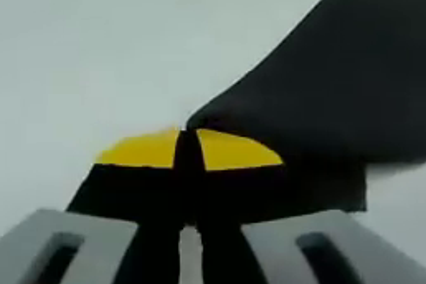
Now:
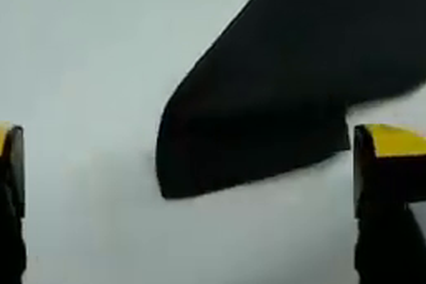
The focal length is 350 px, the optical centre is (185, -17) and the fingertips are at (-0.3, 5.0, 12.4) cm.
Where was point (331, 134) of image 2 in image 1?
[345, 190]
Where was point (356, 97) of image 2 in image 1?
[373, 157]
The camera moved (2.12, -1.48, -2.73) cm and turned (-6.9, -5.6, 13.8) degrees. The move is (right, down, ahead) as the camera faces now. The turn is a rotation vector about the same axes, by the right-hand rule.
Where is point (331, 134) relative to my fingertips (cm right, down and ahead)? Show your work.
Match in image 1: (345, 190)
Lens distortion: too large to triangulate
Depth by eye: about 14.2 cm
Right of the camera: about 6.8 cm
Down from the camera: about 7.1 cm
Offset = (right, down, depth) - fingertips = (6.8, 7.1, 14.2) - (-0.3, 5.0, 12.4) = (7.1, 2.1, 1.8) cm
Between the fingers? no
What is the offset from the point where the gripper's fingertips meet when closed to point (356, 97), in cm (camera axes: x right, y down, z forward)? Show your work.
Match in image 1: (373, 157)
Lens distortion: too large to triangulate
Depth by eye: about 14.9 cm
Right of the camera: about 8.3 cm
Down from the camera: about 5.6 cm
Offset = (right, down, depth) - fingertips = (8.3, 5.6, 14.9) - (-0.3, 5.0, 12.4) = (8.6, 0.6, 2.5) cm
Between the fingers? no
